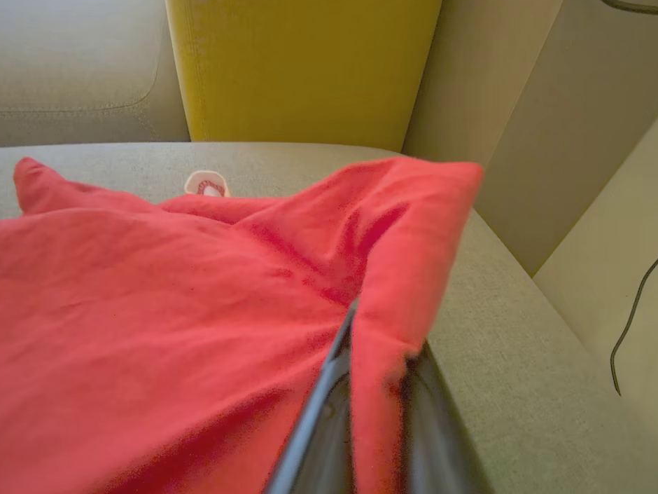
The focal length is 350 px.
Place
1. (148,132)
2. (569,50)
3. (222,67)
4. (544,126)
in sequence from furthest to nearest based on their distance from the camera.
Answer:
(148,132)
(222,67)
(544,126)
(569,50)

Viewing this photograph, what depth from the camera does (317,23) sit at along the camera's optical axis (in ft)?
1.27

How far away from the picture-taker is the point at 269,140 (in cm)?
47.0

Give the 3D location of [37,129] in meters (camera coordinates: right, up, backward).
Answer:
(-0.339, 0.136, -0.448)

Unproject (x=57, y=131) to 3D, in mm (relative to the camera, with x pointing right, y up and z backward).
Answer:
(-321, 136, -455)

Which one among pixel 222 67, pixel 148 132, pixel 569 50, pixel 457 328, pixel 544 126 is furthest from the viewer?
pixel 148 132

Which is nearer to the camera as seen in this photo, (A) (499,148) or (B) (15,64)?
(A) (499,148)

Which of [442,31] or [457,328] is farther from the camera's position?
[442,31]

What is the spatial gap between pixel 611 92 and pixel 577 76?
0.06m

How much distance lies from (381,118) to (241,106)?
0.577ft

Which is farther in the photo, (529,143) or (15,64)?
(15,64)

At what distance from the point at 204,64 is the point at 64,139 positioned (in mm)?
193

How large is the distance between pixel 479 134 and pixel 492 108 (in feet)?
0.10

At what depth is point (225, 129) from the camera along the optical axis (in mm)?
470

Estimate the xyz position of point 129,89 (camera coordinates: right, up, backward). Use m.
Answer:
(-0.263, 0.208, -0.508)

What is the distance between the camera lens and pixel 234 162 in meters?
0.36

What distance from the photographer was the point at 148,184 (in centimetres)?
31.1

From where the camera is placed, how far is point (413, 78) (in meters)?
0.44

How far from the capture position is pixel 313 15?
38.4cm

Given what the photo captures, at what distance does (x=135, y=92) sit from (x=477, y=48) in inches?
17.32

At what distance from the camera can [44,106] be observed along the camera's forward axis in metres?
0.46

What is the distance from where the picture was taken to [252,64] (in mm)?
413

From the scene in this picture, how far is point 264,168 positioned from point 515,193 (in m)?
0.31
